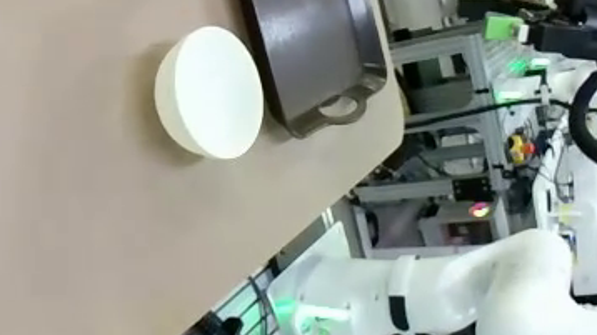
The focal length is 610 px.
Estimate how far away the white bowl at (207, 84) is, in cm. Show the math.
True span ~ 12.0 cm
Edges: (208, 27), (208, 155)
Span in the image = 155 - 27 = 128 px
Depth = focal length * true span / span in the image = 610 * 12.0 / 128 = 57.2 cm
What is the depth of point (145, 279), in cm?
54.1
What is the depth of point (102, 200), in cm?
49.8
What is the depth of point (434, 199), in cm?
290.4
